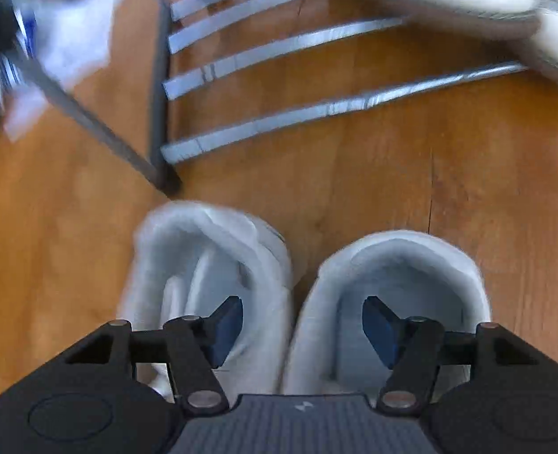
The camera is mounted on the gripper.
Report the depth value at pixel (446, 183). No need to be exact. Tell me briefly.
The camera sees pixel (446, 183) at a depth of 21 cm.
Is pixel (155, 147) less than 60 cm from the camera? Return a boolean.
true
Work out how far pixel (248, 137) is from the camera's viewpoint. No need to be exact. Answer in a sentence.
In this image, the depth of pixel (248, 137) is roughly 26 cm.
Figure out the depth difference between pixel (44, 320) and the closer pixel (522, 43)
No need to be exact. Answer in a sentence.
In this image, pixel (44, 320) is behind pixel (522, 43) by roughly 10 cm.
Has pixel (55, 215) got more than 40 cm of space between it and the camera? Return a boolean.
false
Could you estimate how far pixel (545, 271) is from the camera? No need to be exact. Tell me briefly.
The picture puts pixel (545, 271) at a depth of 18 cm.
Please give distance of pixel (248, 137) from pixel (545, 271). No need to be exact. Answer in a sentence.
A straight line from pixel (248, 137) to pixel (545, 271) would be 25 cm long.
